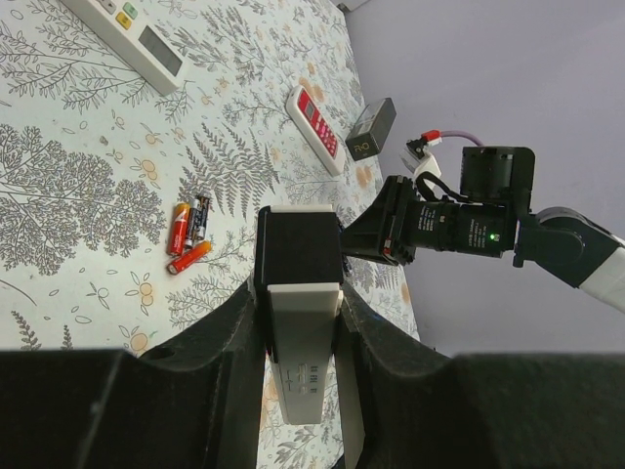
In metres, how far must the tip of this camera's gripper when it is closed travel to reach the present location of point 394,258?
0.325

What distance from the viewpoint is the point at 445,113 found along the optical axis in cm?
74.0

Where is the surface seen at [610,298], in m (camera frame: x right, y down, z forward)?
(0.293, 0.058, 0.362)

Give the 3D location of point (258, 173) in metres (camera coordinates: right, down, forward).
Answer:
(-0.050, -0.070, 0.415)

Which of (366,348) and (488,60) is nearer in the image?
(366,348)

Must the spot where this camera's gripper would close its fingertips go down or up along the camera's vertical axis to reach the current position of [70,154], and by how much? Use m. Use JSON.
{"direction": "up", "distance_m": 0.072}

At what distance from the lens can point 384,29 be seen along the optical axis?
2.597 ft

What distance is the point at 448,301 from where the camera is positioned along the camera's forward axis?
30.13 inches

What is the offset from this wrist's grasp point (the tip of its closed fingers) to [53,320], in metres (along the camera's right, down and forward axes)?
(-0.143, 0.029, 0.068)

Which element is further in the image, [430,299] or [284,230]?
[430,299]

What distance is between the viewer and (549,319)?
26.78 inches

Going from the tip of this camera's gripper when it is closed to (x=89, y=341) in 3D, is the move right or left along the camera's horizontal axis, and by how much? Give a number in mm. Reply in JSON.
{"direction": "left", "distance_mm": 130}

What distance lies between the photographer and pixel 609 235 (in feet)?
1.172

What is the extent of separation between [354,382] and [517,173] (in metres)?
0.376

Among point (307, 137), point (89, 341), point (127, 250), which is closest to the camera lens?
point (89, 341)

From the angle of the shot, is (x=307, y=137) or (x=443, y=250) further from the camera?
(x=307, y=137)

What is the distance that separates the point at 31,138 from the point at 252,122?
23.5 centimetres

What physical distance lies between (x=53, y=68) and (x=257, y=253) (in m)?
0.239

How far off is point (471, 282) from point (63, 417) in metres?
0.793

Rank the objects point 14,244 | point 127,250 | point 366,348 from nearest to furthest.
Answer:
point 366,348 → point 14,244 → point 127,250

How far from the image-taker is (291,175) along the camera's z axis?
47.3 cm

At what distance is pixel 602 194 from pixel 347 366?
727mm

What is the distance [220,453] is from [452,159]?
75.8 cm

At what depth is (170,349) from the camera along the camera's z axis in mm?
77

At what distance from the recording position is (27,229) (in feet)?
0.710

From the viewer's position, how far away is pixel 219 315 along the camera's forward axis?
101 mm

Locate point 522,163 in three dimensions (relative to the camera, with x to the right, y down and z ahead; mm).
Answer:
(217, -74, 378)
